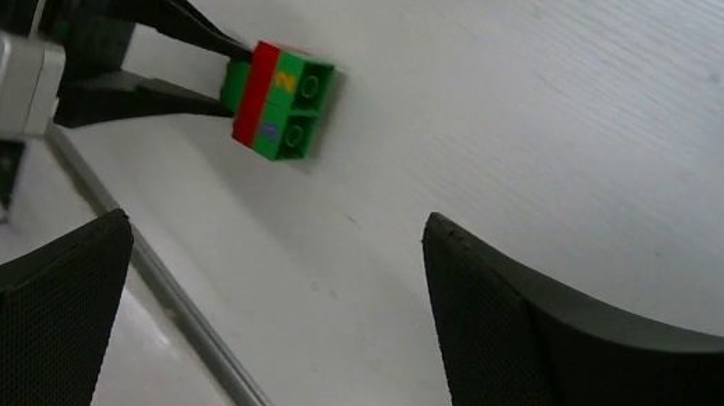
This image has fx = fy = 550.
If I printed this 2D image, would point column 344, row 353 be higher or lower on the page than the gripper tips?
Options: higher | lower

lower

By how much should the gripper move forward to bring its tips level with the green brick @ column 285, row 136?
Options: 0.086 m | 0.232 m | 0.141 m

0.141 m

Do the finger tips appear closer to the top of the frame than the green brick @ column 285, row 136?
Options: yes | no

no

